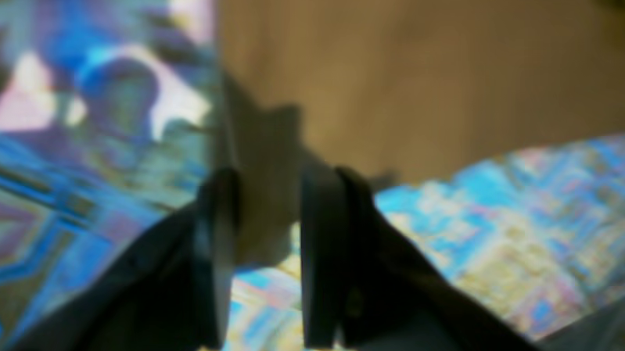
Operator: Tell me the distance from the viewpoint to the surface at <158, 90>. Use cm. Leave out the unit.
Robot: 12.0
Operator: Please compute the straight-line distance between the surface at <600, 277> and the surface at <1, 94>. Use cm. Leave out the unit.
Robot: 38.8
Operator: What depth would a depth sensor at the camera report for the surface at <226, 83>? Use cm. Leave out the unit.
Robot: 12.7
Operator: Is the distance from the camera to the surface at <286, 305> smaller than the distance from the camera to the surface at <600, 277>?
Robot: Yes
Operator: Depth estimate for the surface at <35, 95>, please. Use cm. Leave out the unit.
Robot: 10.4
